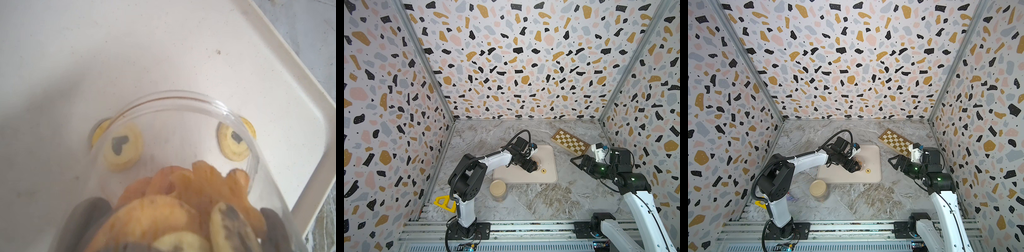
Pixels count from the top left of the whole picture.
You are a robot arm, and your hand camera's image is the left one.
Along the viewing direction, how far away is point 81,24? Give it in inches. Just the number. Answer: 5.2
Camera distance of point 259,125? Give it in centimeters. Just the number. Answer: 16.0
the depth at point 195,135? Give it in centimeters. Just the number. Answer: 14.3
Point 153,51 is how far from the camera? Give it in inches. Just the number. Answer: 5.6
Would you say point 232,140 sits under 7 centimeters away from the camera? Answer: no
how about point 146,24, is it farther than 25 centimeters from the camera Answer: no
